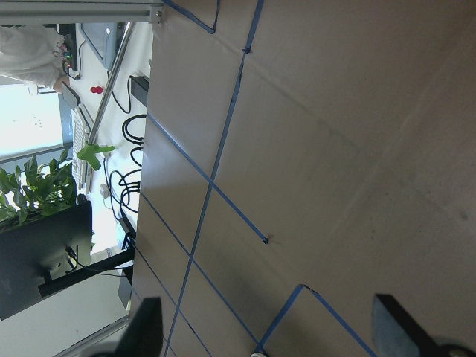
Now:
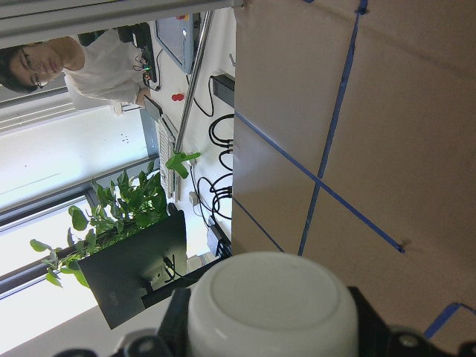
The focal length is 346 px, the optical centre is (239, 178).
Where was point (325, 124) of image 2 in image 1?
[218, 135]
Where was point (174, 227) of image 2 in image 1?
[79, 217]
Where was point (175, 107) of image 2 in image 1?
[93, 99]
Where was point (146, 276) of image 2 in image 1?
[46, 265]
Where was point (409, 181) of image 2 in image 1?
[273, 187]
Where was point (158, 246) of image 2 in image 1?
[60, 235]
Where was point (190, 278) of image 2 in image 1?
[93, 269]
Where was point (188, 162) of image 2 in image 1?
[102, 154]
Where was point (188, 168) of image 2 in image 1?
[101, 160]
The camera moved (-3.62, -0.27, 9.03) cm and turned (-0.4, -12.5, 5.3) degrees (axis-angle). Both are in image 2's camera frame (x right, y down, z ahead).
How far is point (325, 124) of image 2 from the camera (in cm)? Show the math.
Same point in image 1: (218, 135)
Lens distortion: small
Corrected for the turn = (218, 135) rotated by (0.4, 12.5, -5.3) degrees = (290, 131)
Parallax in x = 290 − 325 = -35 px
Pixels from centre = 290 − 239 = 51 px
Depth = (focal length × move right − pixels from centre × move ahead) / parallax = (346 × (-3.62) − 51 × 9.03) / (-35) = (-1252.52 − 460.53) / (-35) = -1713.05 / (-35) = 48.9 cm
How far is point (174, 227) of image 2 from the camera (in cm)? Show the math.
Same point in image 1: (79, 217)
Lens distortion: small
Corrected for the turn = (79, 217) rotated by (0.4, 12.5, -5.3) degrees = (167, 222)
Parallax in x = 167 − 174 = -7 px, too small to triangulate
Depth ≈ 104.9 cm
